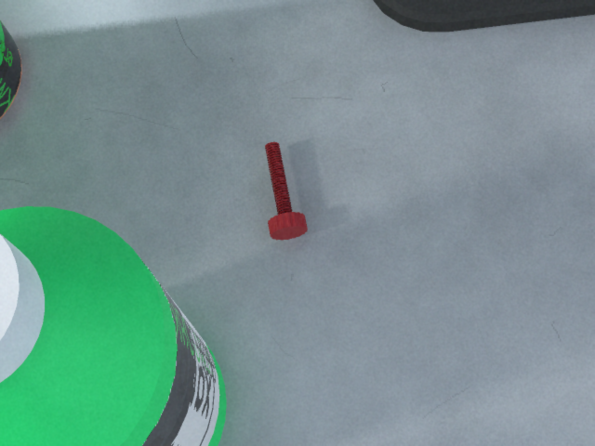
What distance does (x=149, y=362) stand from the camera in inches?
7.16

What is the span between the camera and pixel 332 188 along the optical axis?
11.58 inches

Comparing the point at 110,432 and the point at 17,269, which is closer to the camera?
the point at 17,269

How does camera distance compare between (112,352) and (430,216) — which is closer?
(112,352)

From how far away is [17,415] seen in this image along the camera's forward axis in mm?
165

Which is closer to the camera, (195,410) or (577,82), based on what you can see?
(195,410)

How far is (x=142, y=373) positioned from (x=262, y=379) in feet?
0.321

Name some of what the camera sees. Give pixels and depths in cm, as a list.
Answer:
- bolt (285, 216): 27.9 cm

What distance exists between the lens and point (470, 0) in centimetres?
30.3

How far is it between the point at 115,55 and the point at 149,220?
64 millimetres

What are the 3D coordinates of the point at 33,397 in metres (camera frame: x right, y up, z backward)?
(-0.048, -0.032, -0.165)

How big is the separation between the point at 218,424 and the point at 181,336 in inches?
2.51

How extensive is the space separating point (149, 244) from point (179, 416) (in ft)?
0.302

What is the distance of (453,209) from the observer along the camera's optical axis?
28.9cm

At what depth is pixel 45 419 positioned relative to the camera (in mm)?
168

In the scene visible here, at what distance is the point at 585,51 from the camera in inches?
12.00

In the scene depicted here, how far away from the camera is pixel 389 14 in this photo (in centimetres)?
31.1

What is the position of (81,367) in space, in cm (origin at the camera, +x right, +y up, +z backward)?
(-4.1, -2.7, -17.0)
